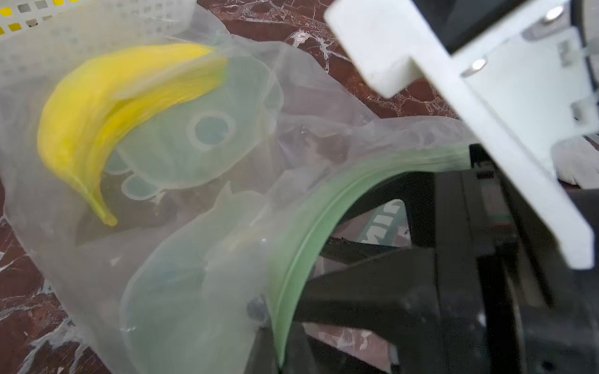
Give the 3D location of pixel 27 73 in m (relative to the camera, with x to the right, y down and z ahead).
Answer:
(-0.209, -0.082, 0.227)

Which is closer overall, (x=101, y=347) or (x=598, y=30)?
(x=101, y=347)

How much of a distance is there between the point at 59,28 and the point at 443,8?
272 mm

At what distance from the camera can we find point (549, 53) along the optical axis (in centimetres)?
8.5

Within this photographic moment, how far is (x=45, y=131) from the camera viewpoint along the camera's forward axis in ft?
0.612

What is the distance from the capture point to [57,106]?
0.190 metres

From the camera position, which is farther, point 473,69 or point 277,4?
point 277,4

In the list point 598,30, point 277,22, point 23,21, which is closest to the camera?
point 23,21

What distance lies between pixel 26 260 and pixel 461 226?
251 millimetres

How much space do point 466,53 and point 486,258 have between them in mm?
52

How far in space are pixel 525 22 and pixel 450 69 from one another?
1.7 cm

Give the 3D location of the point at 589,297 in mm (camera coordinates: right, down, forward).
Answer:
(76, 27, 90)

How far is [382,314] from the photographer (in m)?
0.090

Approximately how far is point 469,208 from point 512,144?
3.5cm

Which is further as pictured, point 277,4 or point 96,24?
point 277,4

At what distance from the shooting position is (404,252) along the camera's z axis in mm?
100

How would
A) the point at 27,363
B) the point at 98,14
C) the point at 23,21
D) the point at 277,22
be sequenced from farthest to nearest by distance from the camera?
the point at 277,22, the point at 98,14, the point at 23,21, the point at 27,363

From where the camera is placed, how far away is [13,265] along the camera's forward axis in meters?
0.199

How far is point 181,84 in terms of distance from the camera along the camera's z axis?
232 millimetres

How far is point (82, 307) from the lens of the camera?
192 millimetres

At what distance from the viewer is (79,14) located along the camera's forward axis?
224mm

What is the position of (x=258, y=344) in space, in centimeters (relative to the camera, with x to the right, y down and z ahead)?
(-1.1, 3.9, 8.7)

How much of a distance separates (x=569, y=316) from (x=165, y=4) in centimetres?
32.0
